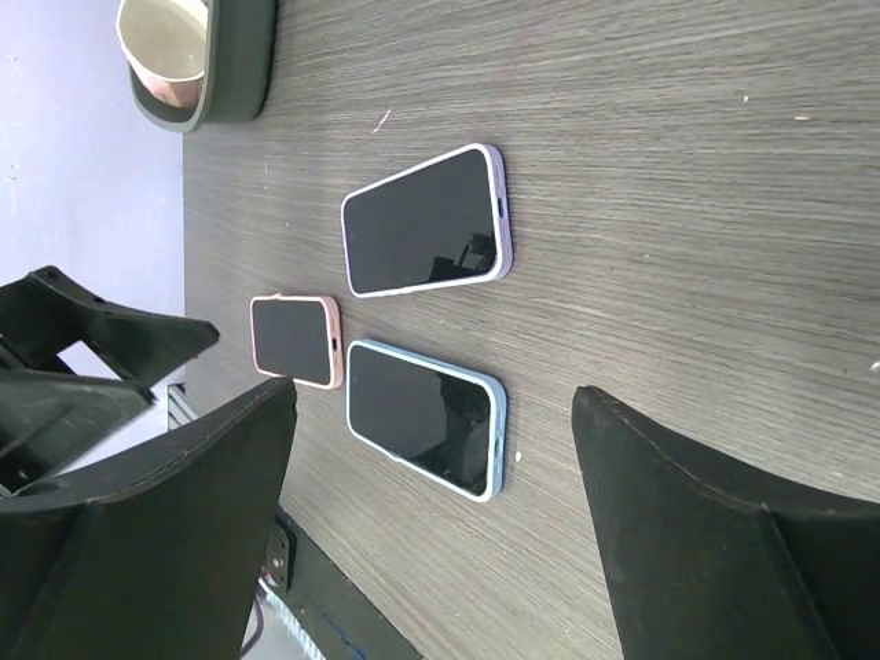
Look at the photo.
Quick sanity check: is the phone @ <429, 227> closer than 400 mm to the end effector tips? yes
